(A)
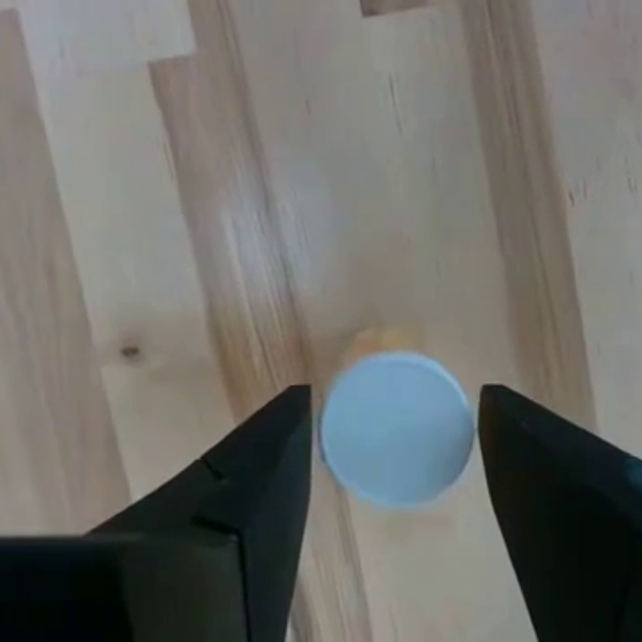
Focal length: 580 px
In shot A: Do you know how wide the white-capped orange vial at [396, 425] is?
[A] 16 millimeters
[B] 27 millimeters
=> B
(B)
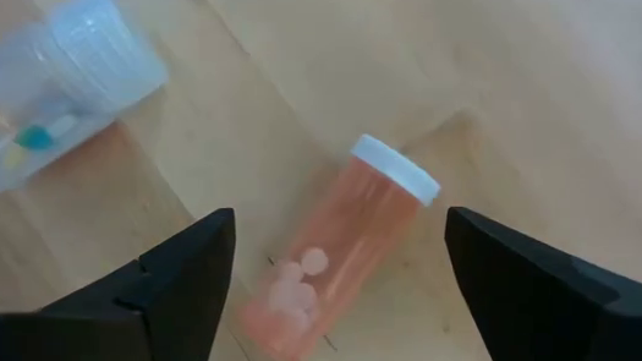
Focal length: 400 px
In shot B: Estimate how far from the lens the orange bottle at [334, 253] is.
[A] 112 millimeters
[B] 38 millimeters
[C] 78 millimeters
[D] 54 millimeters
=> A
